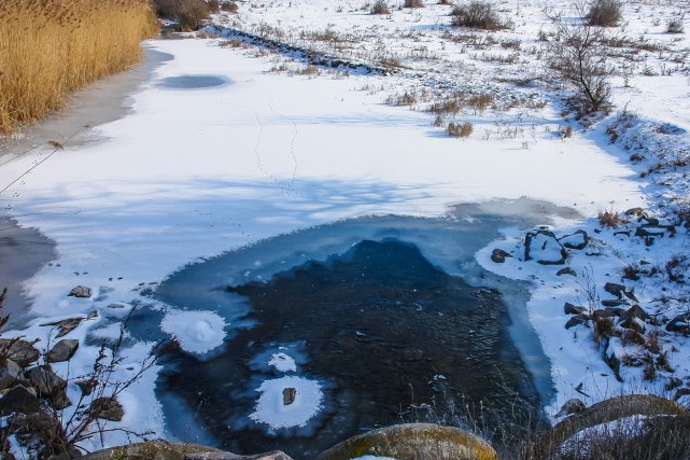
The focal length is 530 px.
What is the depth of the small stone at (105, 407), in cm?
358.2
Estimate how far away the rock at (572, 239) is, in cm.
623.0
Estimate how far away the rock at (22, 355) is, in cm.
390.2
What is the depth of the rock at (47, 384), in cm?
357.2
